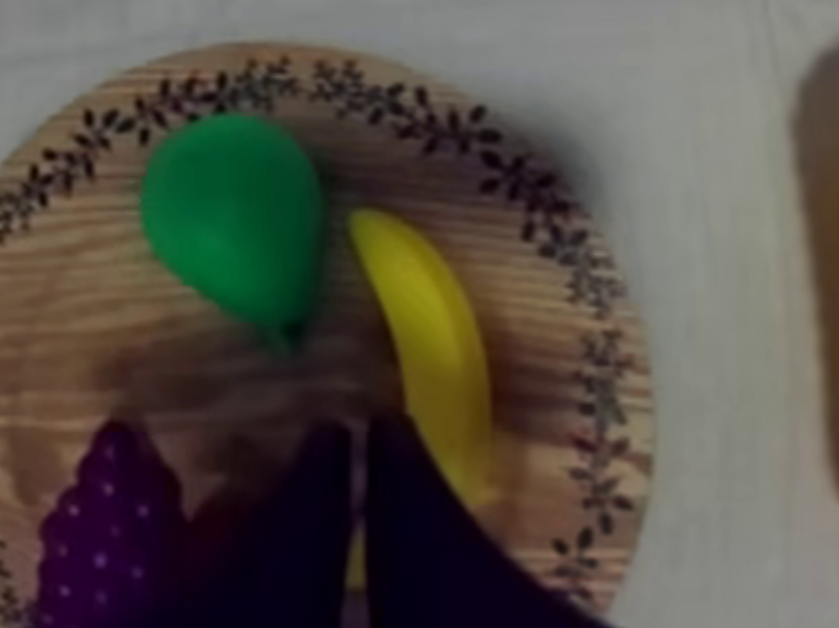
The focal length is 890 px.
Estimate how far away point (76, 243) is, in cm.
34.3
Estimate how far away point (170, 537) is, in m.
0.311
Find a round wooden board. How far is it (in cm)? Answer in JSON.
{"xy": [44, 361], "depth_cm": 34.4}
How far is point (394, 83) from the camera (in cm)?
33.1
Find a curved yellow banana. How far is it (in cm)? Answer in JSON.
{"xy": [433, 350], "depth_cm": 30.1}
